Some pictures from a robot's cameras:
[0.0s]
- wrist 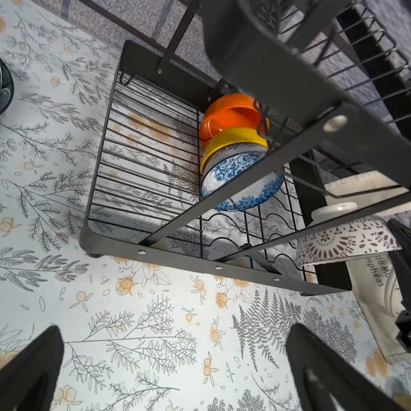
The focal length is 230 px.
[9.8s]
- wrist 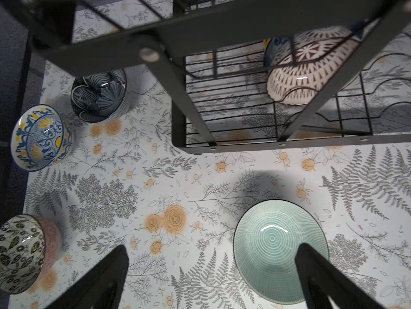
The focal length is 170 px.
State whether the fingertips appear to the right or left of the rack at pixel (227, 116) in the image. left
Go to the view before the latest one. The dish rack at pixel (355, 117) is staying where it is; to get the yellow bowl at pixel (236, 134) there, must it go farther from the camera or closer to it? closer
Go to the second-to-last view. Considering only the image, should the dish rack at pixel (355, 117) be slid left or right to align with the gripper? left
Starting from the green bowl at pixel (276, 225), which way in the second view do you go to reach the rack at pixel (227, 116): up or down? up
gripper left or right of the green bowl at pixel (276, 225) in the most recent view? left
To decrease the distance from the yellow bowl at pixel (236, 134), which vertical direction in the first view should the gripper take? up
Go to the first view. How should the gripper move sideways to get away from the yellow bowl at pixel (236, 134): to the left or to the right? left
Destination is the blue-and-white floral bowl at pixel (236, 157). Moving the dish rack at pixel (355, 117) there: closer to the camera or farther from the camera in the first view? farther
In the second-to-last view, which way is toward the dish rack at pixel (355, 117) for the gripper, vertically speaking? up
